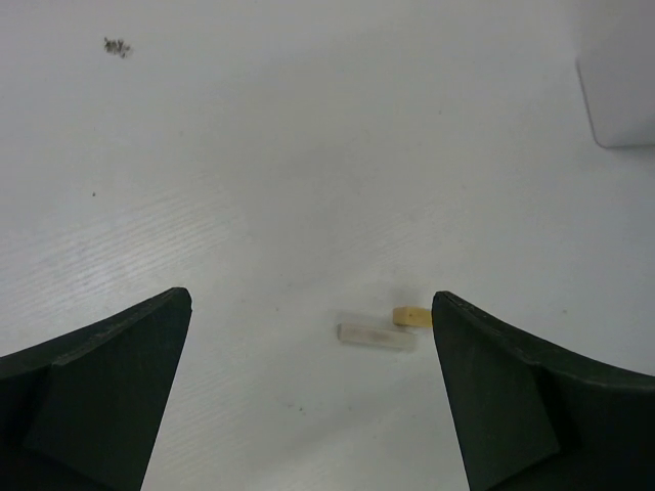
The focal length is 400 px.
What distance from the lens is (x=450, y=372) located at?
127 mm

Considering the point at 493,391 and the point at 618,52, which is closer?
the point at 493,391

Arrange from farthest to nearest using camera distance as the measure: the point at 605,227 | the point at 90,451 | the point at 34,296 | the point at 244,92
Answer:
the point at 605,227 > the point at 244,92 > the point at 34,296 > the point at 90,451

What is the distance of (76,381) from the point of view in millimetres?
82

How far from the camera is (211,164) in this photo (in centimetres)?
30.9

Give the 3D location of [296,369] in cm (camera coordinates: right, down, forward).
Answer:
(-2.0, 8.5, 29.0)

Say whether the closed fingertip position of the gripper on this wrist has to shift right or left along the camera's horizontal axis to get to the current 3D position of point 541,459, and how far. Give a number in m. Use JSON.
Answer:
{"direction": "right", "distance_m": 0.047}

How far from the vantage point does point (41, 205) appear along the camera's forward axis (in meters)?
0.287

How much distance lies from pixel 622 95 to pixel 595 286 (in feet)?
0.525

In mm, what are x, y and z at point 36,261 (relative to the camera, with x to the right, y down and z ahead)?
(-204, 7, 280)

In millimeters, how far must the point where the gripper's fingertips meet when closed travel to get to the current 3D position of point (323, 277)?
155

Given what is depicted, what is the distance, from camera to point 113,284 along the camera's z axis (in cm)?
28.4

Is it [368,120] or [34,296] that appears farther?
[368,120]

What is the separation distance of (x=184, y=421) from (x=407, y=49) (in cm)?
35.0

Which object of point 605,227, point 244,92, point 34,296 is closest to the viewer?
point 34,296

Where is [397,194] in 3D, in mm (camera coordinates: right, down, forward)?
(60, -46, 324)

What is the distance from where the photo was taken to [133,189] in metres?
0.298

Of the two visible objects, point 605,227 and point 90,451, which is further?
point 605,227

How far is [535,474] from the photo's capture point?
7.7cm

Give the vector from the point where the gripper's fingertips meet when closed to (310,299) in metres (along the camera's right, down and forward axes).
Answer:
(-0.004, 0.018, 0.151)

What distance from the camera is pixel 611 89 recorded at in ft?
1.105

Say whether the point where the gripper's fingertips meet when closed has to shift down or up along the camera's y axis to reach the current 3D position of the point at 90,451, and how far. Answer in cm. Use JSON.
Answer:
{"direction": "down", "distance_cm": 2.7}

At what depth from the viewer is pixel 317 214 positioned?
31.3 cm

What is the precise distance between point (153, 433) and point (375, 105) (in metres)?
0.296

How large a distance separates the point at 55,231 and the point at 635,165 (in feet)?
1.597

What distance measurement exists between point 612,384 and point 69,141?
1.149ft

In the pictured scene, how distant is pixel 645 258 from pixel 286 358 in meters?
0.320
